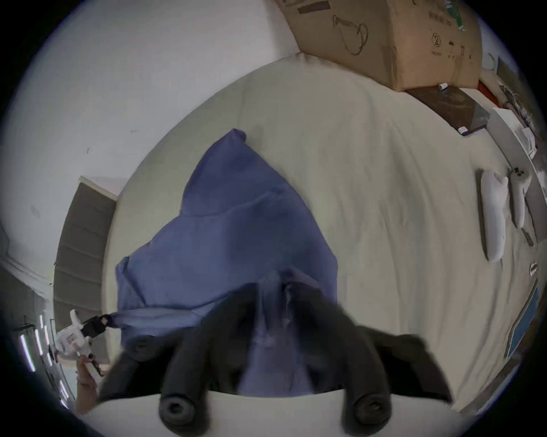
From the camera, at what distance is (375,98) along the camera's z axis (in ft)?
0.699

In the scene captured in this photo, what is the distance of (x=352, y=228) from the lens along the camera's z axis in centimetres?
16.4

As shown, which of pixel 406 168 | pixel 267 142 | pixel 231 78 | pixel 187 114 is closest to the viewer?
pixel 406 168

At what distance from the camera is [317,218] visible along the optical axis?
184 millimetres

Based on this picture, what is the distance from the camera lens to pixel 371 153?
0.184 meters

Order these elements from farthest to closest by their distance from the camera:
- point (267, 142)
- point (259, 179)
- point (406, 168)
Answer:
1. point (267, 142)
2. point (259, 179)
3. point (406, 168)

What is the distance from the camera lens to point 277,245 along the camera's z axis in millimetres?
197

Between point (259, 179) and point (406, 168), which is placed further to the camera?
point (259, 179)

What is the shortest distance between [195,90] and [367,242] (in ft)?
2.897

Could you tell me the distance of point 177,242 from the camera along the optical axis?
11.25 inches

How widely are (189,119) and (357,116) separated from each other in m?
0.670

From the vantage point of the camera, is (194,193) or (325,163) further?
(194,193)

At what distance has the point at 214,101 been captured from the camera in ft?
1.713

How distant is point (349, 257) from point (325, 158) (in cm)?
13.8

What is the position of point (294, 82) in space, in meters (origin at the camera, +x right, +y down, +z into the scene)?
(0.057, -0.372, 0.334)

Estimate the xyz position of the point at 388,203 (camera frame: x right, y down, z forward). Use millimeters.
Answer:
(133, -18, 155)

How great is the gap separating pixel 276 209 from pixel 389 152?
178mm

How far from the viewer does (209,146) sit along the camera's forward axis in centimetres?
35.5

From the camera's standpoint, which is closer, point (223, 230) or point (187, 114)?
point (223, 230)

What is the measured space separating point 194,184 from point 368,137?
32.7 centimetres

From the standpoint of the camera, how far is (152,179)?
48.3cm

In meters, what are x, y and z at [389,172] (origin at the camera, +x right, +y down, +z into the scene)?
(0.147, -0.059, 0.165)

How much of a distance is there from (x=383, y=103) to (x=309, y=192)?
24.0 centimetres
